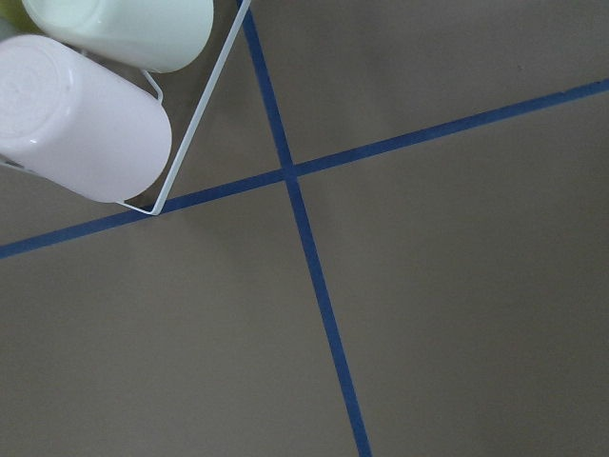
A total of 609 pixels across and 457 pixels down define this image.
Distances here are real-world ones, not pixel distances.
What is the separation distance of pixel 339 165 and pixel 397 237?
75mm

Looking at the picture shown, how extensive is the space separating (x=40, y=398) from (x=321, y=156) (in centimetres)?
29.6

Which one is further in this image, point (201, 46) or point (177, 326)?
point (177, 326)

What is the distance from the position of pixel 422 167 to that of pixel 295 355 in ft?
0.603

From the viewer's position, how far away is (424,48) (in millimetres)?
364

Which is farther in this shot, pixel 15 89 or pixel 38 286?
pixel 38 286

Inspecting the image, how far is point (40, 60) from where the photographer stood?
19.8 centimetres

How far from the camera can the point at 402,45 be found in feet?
1.195

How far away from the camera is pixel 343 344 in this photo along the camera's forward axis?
355 millimetres

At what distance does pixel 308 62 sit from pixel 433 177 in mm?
139

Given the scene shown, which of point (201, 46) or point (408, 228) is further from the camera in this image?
point (408, 228)

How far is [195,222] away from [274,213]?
6.4 centimetres

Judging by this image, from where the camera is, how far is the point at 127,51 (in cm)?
23.8

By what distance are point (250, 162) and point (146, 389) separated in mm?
200

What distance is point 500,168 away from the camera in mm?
361

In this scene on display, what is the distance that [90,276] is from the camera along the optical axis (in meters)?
0.355

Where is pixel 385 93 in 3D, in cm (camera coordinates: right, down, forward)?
(6.6, -11.2, 36.3)

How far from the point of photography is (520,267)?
358 mm

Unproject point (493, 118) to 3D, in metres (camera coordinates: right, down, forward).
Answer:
(0.154, -0.092, 0.362)

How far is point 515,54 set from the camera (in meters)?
0.364

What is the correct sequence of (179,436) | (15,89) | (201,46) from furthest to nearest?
(179,436)
(201,46)
(15,89)

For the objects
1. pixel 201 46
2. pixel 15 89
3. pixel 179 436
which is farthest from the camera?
pixel 179 436

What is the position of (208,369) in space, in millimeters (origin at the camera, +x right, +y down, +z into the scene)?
(-77, 111, 353)
